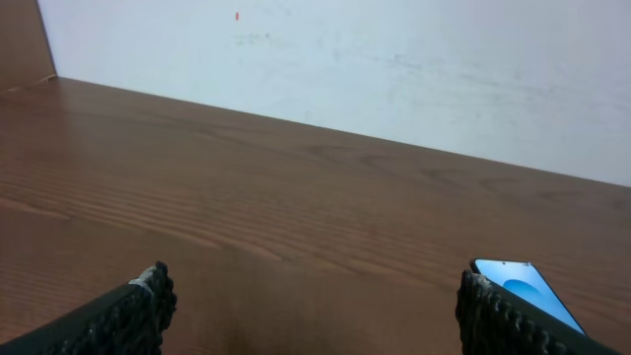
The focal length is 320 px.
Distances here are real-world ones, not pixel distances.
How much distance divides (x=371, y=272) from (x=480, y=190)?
0.284 meters

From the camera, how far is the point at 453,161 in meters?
0.585

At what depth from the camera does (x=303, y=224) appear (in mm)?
370

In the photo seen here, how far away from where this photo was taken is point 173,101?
607 mm

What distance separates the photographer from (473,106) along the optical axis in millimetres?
571

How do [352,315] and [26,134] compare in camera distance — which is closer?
[352,315]

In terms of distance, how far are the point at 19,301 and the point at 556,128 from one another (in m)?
0.766

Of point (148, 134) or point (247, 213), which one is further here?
point (148, 134)

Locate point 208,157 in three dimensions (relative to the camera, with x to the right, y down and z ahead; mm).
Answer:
(-157, -29, 457)

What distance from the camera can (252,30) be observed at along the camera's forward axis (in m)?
0.540

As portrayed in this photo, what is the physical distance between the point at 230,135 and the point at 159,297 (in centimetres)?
45.3

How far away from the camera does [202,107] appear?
60.3 centimetres

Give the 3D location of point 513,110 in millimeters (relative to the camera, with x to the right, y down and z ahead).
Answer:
(349, -120, 570)

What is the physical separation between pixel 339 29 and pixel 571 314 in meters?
0.485

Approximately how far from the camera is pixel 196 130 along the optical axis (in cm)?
52.2

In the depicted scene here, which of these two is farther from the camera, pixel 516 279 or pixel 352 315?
pixel 516 279

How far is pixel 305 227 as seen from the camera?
36.5cm
